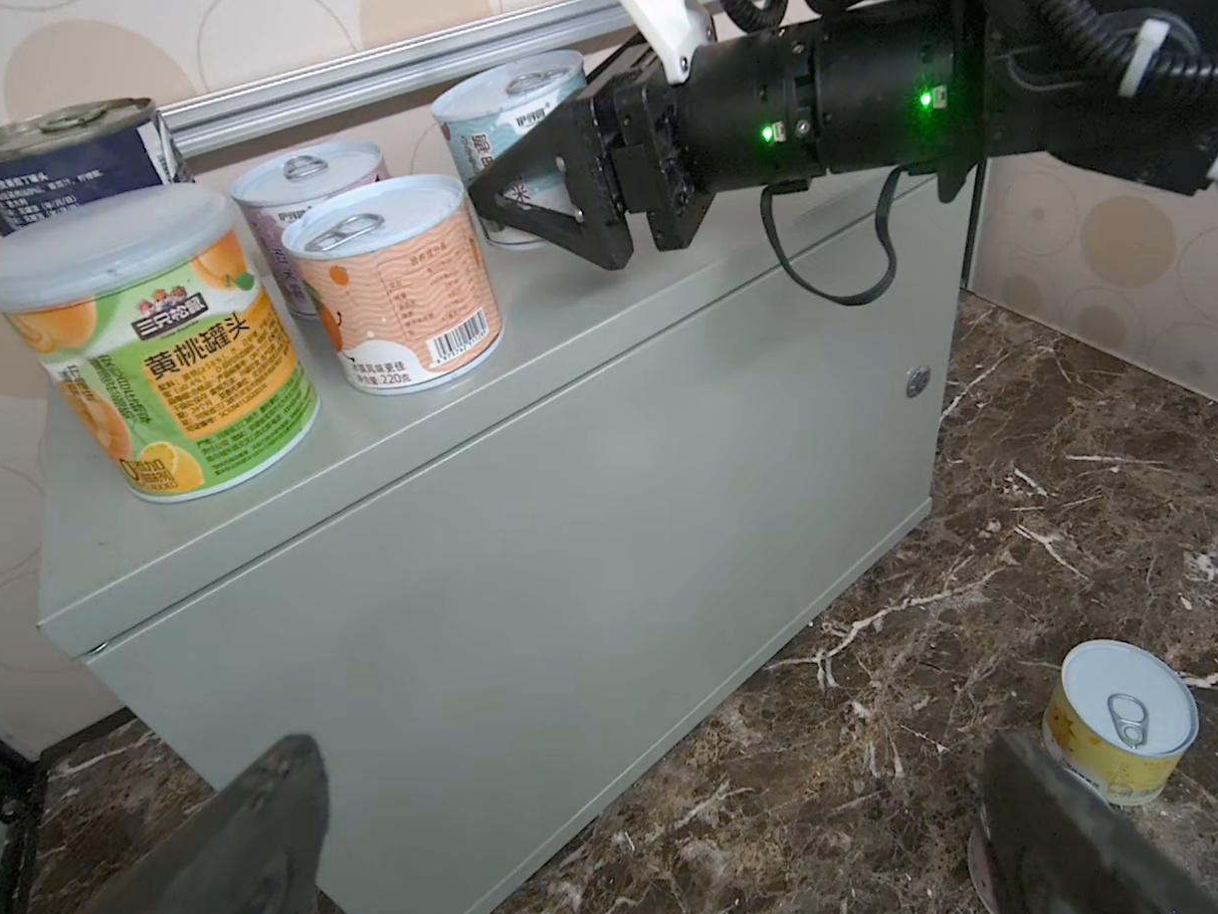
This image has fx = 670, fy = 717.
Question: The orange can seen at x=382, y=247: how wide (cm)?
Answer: Around 6.7 cm across.

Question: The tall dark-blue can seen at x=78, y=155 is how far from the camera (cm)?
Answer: I'd estimate 25.5 cm.

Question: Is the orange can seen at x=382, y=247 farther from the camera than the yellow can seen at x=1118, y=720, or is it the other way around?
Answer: The yellow can lies farther out.

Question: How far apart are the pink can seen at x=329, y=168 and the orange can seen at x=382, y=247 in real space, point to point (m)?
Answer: 0.128 m

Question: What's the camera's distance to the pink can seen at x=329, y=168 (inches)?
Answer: About 13.7 in.

